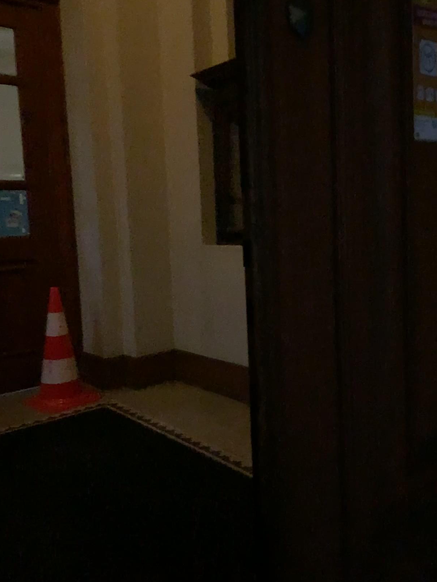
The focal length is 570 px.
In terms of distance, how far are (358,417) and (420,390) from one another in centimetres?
21

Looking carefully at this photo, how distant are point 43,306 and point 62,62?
5.59ft

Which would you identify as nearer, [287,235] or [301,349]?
[287,235]

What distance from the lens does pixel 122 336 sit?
13.1 ft

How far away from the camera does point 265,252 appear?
0.86 metres

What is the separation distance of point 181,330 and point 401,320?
308cm

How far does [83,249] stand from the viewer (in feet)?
13.1

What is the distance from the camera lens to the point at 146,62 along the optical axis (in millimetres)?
3808

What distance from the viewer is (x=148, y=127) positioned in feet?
12.7

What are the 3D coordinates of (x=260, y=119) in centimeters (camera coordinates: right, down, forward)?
(6, -25, 84)

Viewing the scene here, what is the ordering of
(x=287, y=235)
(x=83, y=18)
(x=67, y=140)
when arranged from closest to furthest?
(x=287, y=235)
(x=83, y=18)
(x=67, y=140)

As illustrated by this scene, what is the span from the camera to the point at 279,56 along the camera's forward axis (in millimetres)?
874

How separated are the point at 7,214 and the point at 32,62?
1.06 metres

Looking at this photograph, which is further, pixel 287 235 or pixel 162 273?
pixel 162 273

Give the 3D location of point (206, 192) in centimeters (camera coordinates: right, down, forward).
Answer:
(-8, -65, 376)

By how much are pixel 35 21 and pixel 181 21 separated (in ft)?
3.35

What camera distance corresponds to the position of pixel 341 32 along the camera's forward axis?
38.0 inches

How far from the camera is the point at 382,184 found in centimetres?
106

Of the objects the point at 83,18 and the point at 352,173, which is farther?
the point at 83,18

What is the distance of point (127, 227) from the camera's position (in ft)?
12.8

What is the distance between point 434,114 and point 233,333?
256 centimetres

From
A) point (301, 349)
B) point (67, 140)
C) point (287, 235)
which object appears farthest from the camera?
point (67, 140)

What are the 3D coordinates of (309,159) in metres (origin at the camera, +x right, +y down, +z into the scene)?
(0.15, -0.22, 0.94)
